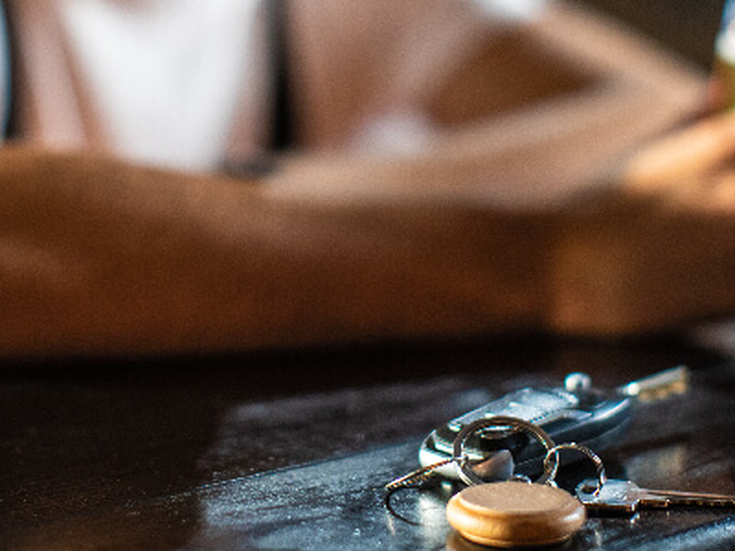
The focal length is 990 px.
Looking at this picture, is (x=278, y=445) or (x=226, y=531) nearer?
(x=226, y=531)

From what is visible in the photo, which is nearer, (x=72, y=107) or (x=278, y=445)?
(x=278, y=445)

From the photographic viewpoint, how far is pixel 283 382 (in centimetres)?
65

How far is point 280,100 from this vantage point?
1.63 m

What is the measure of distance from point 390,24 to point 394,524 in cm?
133

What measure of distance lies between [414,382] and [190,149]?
100 centimetres

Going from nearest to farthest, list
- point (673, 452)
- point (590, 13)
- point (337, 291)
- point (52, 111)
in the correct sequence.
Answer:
point (673, 452), point (337, 291), point (52, 111), point (590, 13)

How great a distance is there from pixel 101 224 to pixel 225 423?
209mm

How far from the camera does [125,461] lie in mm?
479

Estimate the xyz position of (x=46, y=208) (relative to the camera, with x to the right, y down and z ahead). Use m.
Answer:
(-0.22, -0.05, 0.68)

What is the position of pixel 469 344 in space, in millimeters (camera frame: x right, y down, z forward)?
(80, 54, 777)

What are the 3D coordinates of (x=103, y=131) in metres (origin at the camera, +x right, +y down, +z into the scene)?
(-0.38, -0.21, 1.43)

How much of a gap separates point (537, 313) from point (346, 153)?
849mm

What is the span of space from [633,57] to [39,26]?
30.2 inches

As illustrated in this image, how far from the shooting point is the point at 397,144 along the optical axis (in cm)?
163

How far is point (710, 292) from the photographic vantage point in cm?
78

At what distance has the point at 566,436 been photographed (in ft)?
1.44

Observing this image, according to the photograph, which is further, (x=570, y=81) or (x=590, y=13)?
(x=590, y=13)

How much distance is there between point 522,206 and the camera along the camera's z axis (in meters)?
0.81

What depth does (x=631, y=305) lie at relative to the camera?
0.78 m

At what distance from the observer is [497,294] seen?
78cm

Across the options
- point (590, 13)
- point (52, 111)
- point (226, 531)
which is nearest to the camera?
point (226, 531)

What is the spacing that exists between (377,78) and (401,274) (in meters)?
0.94
